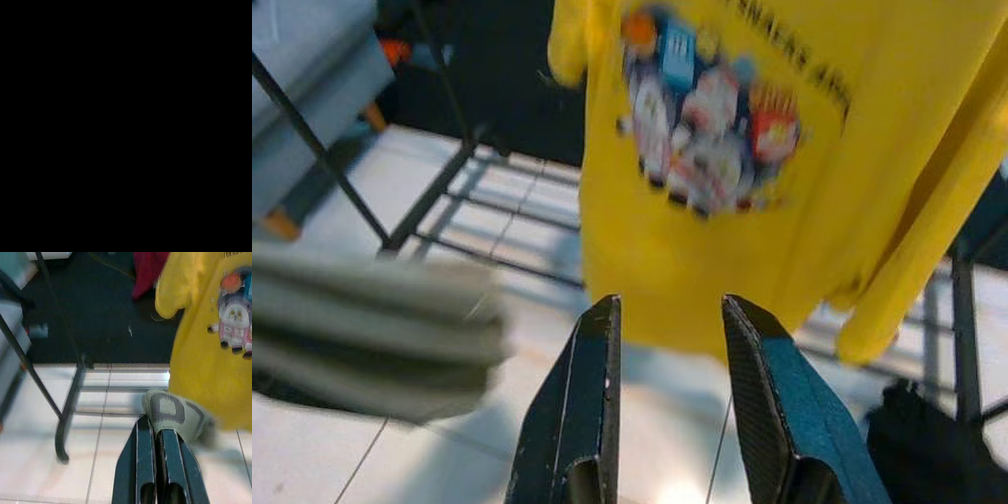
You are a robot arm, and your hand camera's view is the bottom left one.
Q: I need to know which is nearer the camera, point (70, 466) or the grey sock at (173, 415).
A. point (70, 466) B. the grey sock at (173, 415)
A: B
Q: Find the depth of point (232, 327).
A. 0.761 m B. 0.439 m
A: B
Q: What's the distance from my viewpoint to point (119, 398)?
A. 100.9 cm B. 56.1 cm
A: A
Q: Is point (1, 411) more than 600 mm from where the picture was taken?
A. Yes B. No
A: A
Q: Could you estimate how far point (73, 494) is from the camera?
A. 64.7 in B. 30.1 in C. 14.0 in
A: B
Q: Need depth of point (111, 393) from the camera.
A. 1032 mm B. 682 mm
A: A
